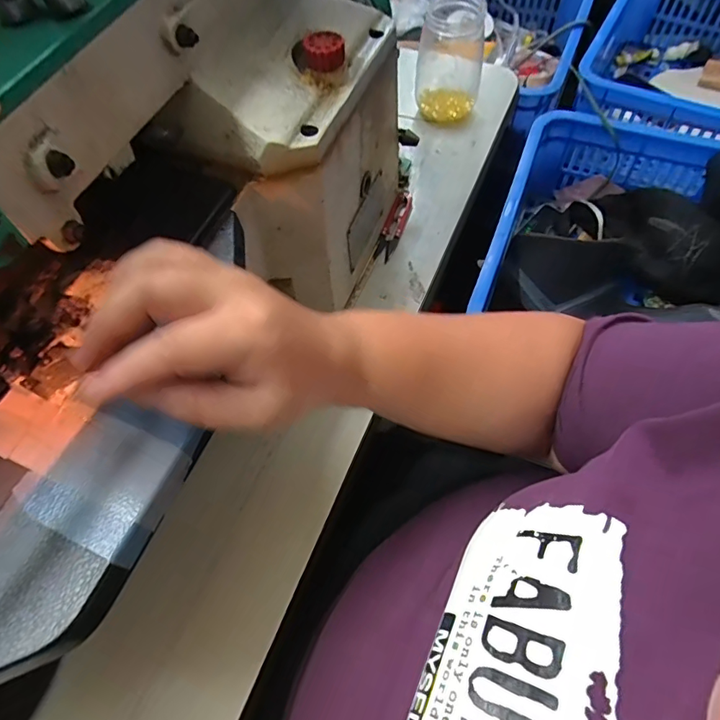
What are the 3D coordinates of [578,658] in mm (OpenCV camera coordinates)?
(90, 123, 199)

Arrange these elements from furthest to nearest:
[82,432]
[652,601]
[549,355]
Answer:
1. [549,355]
2. [82,432]
3. [652,601]

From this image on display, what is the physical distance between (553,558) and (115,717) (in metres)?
0.334

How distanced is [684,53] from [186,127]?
36.98 inches

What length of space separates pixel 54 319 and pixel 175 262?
119 millimetres

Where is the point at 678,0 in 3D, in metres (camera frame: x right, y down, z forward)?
(0.493, -0.558, 0.749)

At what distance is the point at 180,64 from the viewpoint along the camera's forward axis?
0.981ft

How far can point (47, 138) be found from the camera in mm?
232

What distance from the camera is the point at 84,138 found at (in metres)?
0.254

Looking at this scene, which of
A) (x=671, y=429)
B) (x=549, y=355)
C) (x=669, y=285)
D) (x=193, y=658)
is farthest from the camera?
(x=669, y=285)

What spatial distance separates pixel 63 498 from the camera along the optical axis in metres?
0.236

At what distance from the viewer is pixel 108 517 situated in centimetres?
23.2

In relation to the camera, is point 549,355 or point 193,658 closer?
point 549,355

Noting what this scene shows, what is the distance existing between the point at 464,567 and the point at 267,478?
0.191m

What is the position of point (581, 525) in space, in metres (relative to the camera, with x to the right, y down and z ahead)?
(0.102, 0.076, 0.222)

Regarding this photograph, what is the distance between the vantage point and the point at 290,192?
35.0 centimetres

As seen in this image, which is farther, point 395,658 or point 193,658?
point 193,658

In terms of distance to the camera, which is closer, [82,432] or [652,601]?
[652,601]

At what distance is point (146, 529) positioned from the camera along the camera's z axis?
237 mm

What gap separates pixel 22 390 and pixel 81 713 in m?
0.242

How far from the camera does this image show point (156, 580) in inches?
14.80

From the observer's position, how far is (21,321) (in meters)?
0.288
